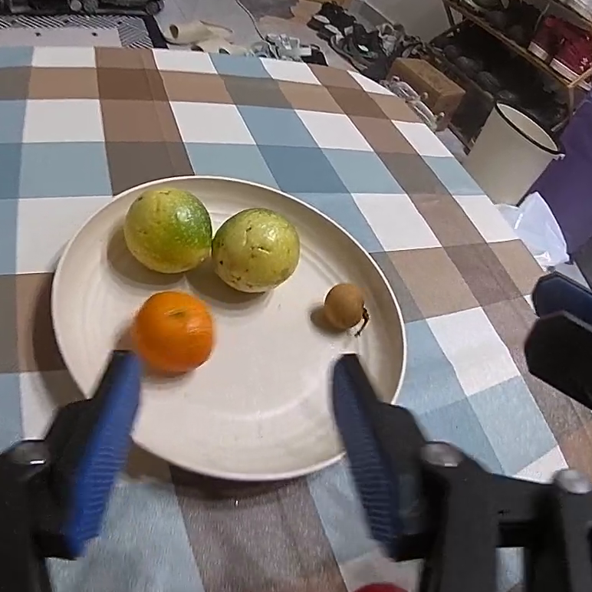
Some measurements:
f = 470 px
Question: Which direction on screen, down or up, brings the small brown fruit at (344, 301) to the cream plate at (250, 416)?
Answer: Down

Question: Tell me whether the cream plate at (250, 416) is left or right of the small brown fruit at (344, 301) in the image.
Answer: Left

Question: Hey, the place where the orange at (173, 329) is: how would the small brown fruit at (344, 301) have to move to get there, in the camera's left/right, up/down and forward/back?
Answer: Left by 10cm / down by 1cm / back by 6cm

